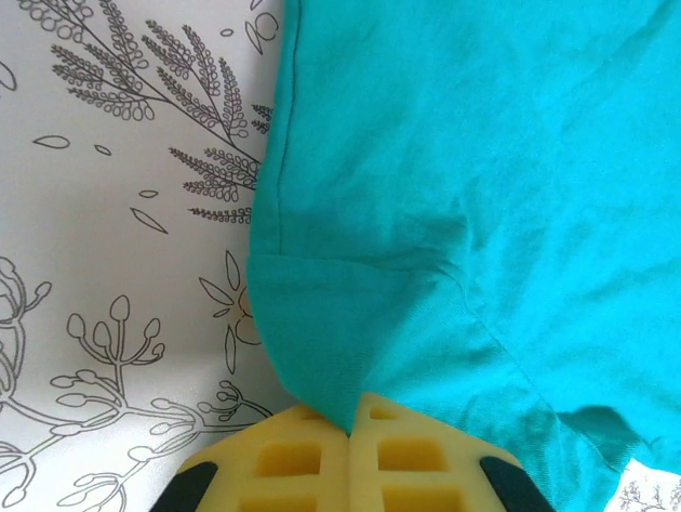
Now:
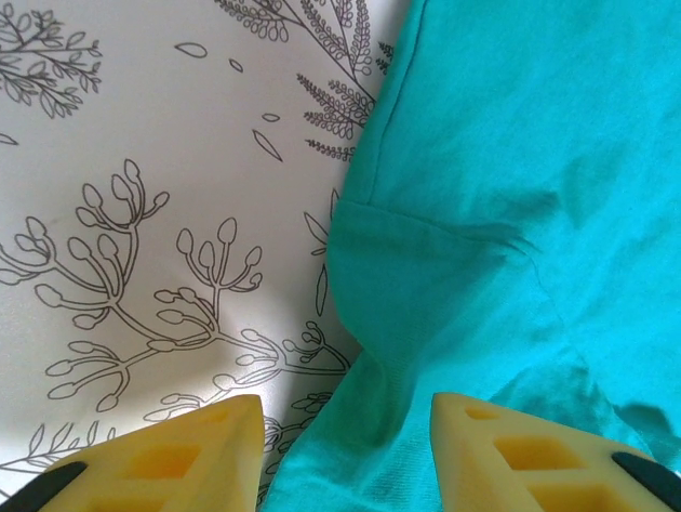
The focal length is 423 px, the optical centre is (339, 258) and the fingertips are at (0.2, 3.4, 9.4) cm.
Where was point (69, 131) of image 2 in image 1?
out of view
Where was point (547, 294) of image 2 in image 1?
[474, 316]
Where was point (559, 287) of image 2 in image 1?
[485, 307]
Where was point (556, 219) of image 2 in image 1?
[469, 239]
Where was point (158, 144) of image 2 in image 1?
[31, 237]
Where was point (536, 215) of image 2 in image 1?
[455, 237]
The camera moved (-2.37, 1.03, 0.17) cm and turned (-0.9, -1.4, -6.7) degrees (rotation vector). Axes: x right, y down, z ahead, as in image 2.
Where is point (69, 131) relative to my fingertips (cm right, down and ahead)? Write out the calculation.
Same point in image 1: out of view, so can't triangulate
Depth ≈ 8.0 cm
Right of the camera = (x - centre x) · depth / focal length = (69 - 339) · 8.0 / 423 = -5.1 cm
Down from the camera = (y - centre y) · depth / focal length = (131 - 258) · 8.0 / 423 = -2.4 cm
From the fingertips = (right, down, depth) - fingertips = (-5.1, -2.4, 8.0) - (0.2, 3.4, 9.4) = (-5.3, -5.8, -1.4) cm
Between the fingers? no
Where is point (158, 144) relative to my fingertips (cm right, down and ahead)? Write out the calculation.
Same point in image 1: (31, 237)
Lens distortion: small
Corrected for the turn = (31, 237) rotated by (0.9, 1.4, 6.7) degrees = (51, 196)
Shift in x = 51 - 158 = -107 px
Pixels from centre = 51 - 339 = -288 px
Depth = (focal length · move right - pixels from centre · move ahead) / shift = (423 · (-2.37) - (-288) · 0.17) / (-107) = (-1002.51 - (-48.96)) / (-107) = -953.55 / (-107) = 8.9 cm
Right of the camera = (x - centre x) · depth / focal length = (158 - 339) · 8.9 / 423 = -3.8 cm
Down from the camera = (y - centre y) · depth / focal length = (144 - 258) · 8.9 / 423 = -2.4 cm
From the fingertips = (right, down, depth) - fingertips = (-3.8, -2.4, 8.9) - (0.2, 3.4, 9.4) = (-4.0, -5.8, -0.5) cm
Between the fingers? no
